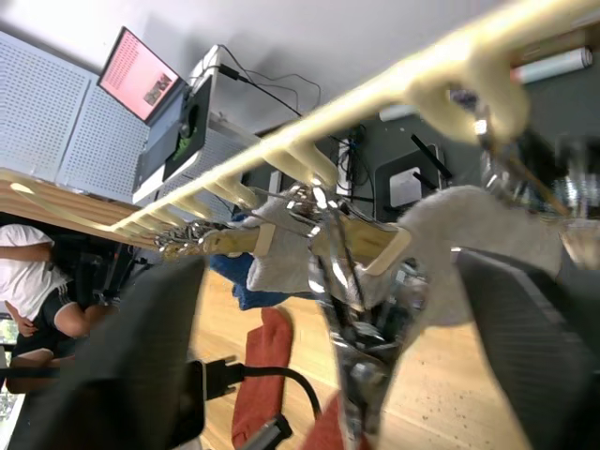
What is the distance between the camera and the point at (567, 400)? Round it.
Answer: Roughly 6 centimeters from the viewpoint.
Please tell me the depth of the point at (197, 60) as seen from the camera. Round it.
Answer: Estimated at 133 centimeters.
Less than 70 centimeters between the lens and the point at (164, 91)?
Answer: No
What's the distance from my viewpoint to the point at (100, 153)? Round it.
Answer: About 152 centimeters.
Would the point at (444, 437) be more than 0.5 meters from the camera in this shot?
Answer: No
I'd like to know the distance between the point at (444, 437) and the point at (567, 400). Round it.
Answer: Estimated: 30 centimeters.
